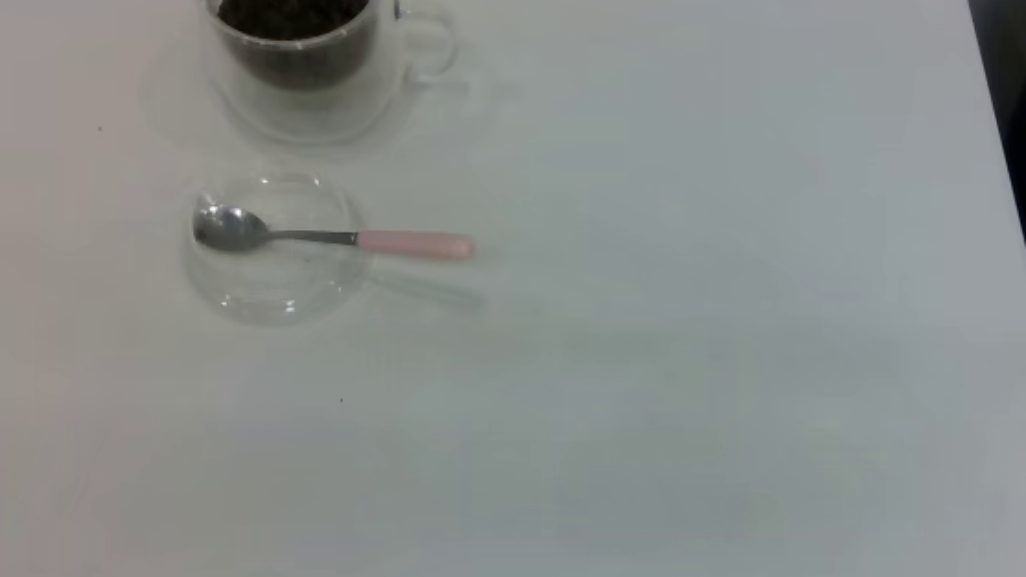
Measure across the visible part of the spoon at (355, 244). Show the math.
Actual span ≈ 13.2 cm
Edge pixels: (192, 223), (460, 258)
Span in pixels = √((460 − 192)² + (258 − 223)²) = 270 px
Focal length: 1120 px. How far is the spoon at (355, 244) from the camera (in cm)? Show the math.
Depth = focal length × actual span / span in pixels = 1120 × 13.2 / 270 = 54.8 cm
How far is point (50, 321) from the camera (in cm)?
52.1
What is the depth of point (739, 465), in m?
0.508
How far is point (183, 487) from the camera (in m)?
0.487
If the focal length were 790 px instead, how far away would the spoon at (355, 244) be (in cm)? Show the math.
Depth = focal length × actual span / span in pixels = 790 × 13.2 / 270 = 38.6 cm
